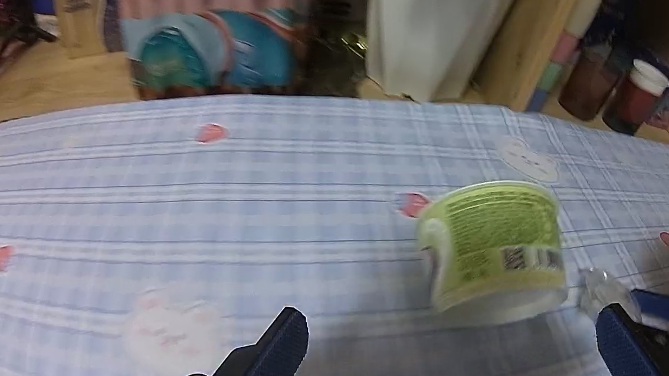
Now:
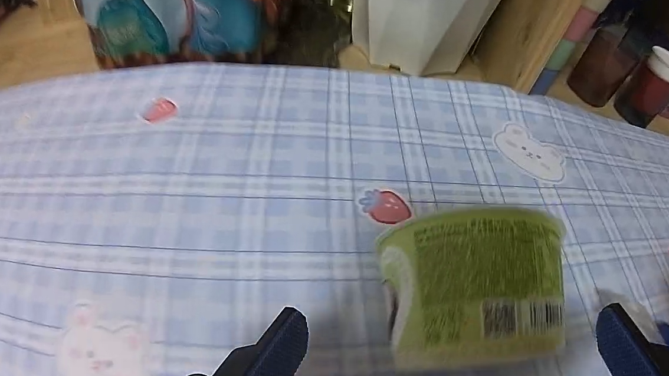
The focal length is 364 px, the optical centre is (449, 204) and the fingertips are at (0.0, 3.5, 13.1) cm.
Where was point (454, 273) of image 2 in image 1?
[478, 230]
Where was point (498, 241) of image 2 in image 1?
[509, 206]
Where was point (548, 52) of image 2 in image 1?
[538, 74]
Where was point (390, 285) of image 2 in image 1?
[430, 250]
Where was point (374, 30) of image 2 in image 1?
[388, 64]
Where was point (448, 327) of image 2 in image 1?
[477, 268]
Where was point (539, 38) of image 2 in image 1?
[529, 63]
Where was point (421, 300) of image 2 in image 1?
[456, 251]
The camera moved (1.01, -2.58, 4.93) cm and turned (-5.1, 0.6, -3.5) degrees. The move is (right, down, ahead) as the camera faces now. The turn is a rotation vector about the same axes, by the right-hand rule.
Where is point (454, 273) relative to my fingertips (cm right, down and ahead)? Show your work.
Same point in image 1: (478, 230)
Lens distortion: small
Without the rotation = (478, 230) rotated by (5.1, -0.6, 3.5) degrees = (473, 199)
Shift in y = 199 - 273 = -74 px
Pixels from centre = 199 - 204 = -5 px
Depth = (focal length * move down - pixels from centre * move ahead) / shift = (364 * (-2.58) - (-5) * 4.93) / (-74) = (-939.12 - (-24.65)) / (-74) = -914.47 / (-74) = 12.4 cm
Right of the camera = (x - centre x) * depth / focal length = (454 - 449) * 12.4 / 364 = 0.2 cm
Down from the camera = (y - centre y) * depth / focal length = (273 - 204) * 12.4 / 364 = 2.4 cm
From the fingertips = (right, down, depth) - fingertips = (0.2, 2.4, 12.4) - (0.0, 3.5, 13.1) = (0.2, -1.1, -0.7) cm
If I closed now, would that point be between the fingertips? maybe
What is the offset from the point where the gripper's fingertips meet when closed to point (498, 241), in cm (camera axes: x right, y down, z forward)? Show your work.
Same point in image 1: (509, 206)
Lens distortion: small
Without the rotation = (509, 206) rotated by (5.1, -0.6, 3.5) degrees = (506, 177)
Shift in y = 177 - 241 = -64 px
Pixels from centre = 177 - 204 = -27 px
Depth = (focal length * move down - pixels from centre * move ahead) / shift = (364 * (-2.58) - (-27) * 4.93) / (-64) = (-939.12 - (-133.11)) / (-64) = -806.01 / (-64) = 12.6 cm
Right of the camera = (x - centre x) * depth / focal length = (498 - 449) * 12.6 / 364 = 1.7 cm
Down from the camera = (y - centre y) * depth / focal length = (241 - 204) * 12.6 / 364 = 1.3 cm
From the fingertips = (right, down, depth) - fingertips = (1.7, 1.3, 12.6) - (0.0, 3.5, 13.1) = (1.7, -2.2, -0.5) cm
If I closed now, would that point be between the fingertips? no
